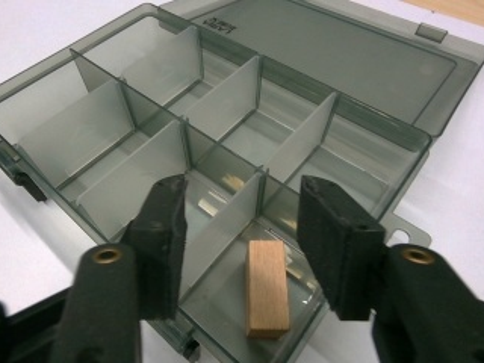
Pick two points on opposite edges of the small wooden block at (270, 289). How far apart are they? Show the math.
Real size ~ 1.4 cm
Edges: (247, 289), (286, 289)
Apparent size = 286 - 247 = 39 px
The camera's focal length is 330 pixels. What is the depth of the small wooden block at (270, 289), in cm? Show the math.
Distance = focal length * real size / apparent size = 330 * 1.4 / 39 = 11.8 cm
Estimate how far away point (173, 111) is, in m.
0.222
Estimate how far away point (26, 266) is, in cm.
16.4
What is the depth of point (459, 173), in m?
0.184
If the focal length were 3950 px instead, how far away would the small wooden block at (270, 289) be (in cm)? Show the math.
Distance = focal length * real size / apparent size = 3950 * 1.4 / 39 = 141.8 cm
